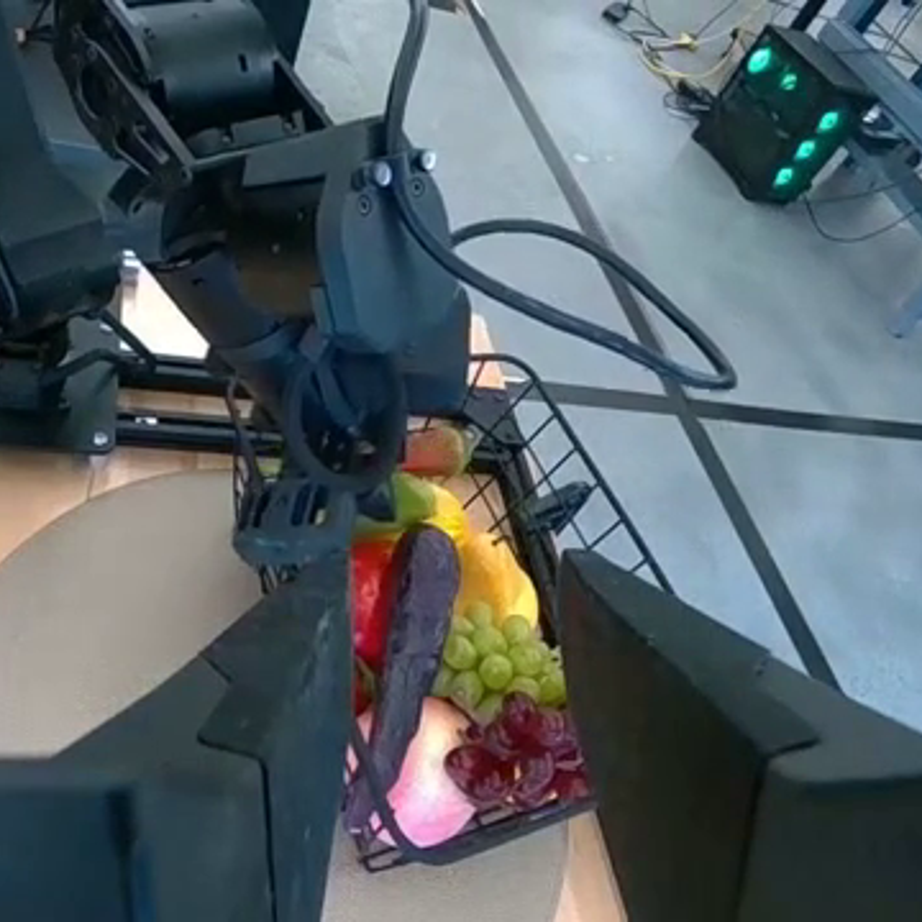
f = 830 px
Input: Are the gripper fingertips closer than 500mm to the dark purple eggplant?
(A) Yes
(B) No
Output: (A) Yes
